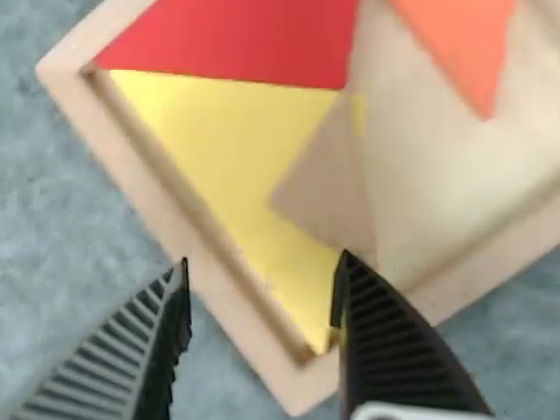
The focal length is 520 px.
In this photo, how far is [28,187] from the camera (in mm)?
156

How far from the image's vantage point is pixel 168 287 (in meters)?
0.112

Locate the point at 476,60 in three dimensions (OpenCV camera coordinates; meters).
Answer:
(0.050, -0.038, 0.136)

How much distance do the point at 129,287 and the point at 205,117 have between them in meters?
0.058

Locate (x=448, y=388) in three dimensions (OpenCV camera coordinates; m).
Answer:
(0.027, 0.029, 0.086)

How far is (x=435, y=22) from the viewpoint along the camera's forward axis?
136 mm

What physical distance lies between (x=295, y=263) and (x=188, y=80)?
58mm

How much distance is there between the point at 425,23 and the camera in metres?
0.136

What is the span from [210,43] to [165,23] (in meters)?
0.014

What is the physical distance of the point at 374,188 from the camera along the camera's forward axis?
0.145 metres

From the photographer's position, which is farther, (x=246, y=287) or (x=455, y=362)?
(x=246, y=287)

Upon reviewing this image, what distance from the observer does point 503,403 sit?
15.0cm

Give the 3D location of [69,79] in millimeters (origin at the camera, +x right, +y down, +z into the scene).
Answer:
(-59, -37, 142)

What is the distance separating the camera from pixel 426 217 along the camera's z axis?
144mm

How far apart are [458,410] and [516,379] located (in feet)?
0.262

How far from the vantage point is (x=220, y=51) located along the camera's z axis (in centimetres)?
13.8

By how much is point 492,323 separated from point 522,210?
0.032 meters

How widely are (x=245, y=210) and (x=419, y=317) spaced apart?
58mm

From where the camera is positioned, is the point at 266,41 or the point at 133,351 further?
the point at 266,41

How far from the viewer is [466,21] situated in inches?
5.32
